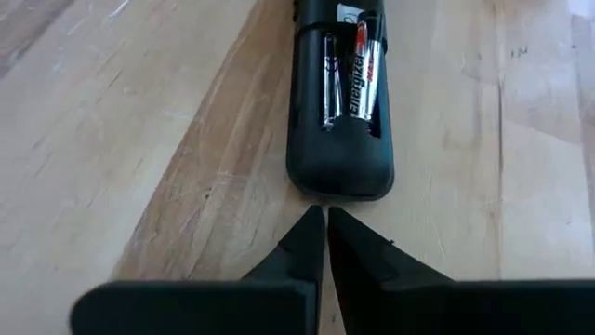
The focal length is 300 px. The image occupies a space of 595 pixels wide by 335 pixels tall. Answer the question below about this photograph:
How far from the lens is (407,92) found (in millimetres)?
153

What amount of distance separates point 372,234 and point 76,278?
0.330ft

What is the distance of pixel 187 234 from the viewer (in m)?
0.113

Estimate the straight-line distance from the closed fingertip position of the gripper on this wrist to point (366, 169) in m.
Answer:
0.024

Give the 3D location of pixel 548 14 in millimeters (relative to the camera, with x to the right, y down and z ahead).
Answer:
(165, -103, 197)

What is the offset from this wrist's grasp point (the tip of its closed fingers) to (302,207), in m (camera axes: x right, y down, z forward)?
(-0.009, -0.004, 0.011)

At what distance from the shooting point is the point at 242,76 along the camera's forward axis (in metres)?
0.142

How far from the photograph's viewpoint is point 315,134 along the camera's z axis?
115 millimetres

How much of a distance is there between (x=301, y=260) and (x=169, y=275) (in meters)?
0.064

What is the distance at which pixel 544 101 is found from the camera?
167mm

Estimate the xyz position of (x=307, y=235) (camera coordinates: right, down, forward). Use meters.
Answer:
(0.002, 0.017, 0.080)

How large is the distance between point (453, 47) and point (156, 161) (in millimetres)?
169

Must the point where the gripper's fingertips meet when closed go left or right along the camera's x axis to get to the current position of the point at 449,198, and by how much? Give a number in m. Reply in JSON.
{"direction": "right", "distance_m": 0.056}

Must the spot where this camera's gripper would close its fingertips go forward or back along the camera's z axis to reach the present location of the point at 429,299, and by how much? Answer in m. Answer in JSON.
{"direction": "back", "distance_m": 0.070}

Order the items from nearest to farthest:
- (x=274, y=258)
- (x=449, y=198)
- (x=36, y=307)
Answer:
(x=274, y=258) → (x=36, y=307) → (x=449, y=198)

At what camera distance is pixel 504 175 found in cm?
14.4

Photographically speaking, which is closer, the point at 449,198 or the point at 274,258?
the point at 274,258

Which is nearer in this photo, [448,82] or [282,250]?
[282,250]

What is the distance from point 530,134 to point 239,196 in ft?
0.498

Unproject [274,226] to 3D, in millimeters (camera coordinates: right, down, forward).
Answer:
(-10, 22, 117)

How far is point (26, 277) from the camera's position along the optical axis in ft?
0.327

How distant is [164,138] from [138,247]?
1.79 inches

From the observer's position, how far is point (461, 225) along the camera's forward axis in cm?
12.9

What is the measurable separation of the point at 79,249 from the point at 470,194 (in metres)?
0.160

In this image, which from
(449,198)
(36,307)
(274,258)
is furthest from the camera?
(449,198)

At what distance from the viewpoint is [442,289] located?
0.037 m
